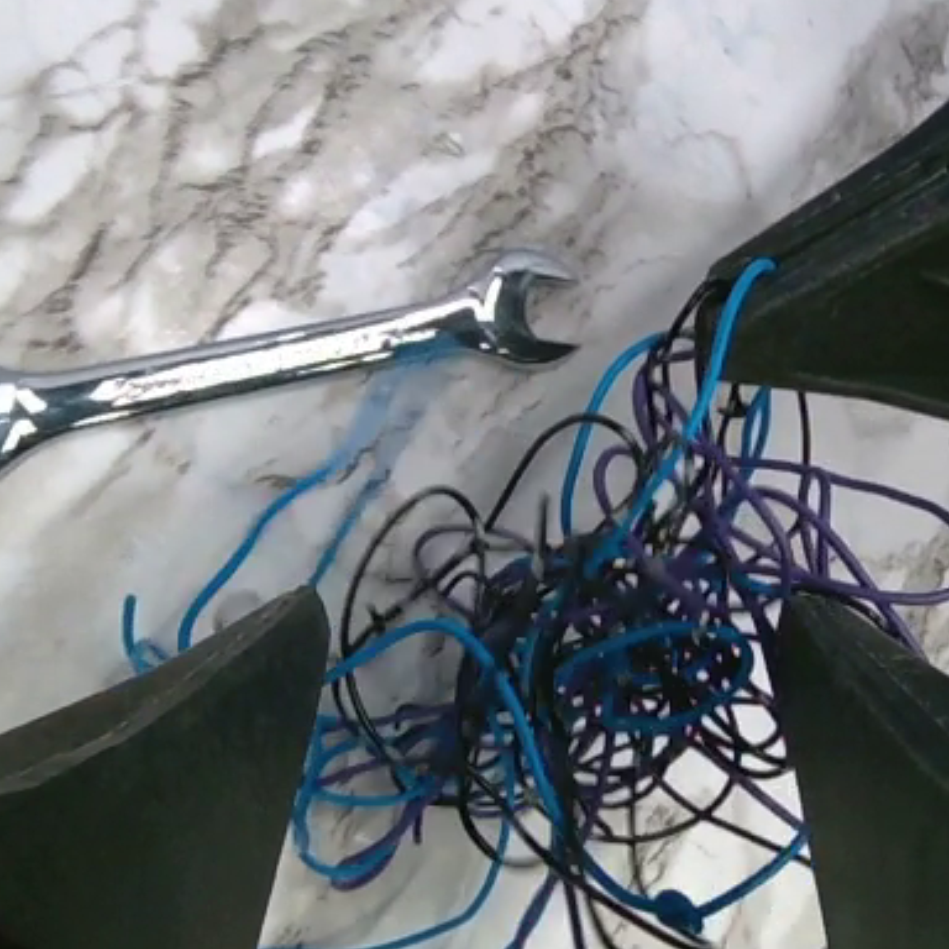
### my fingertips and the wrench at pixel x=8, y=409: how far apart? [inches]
Estimated at 4.6 inches.

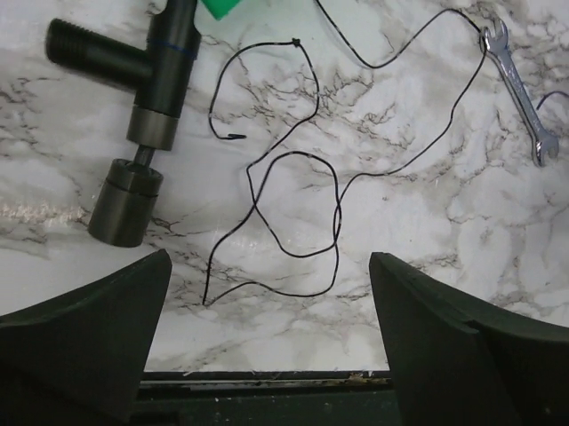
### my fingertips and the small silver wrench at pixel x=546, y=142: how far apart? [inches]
Estimated at 12.2 inches.

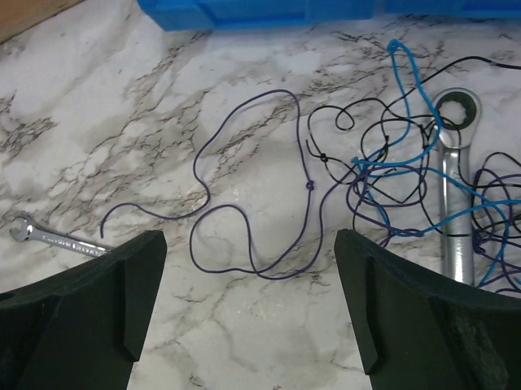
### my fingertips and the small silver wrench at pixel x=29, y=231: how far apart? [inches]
Estimated at 10.2 inches.

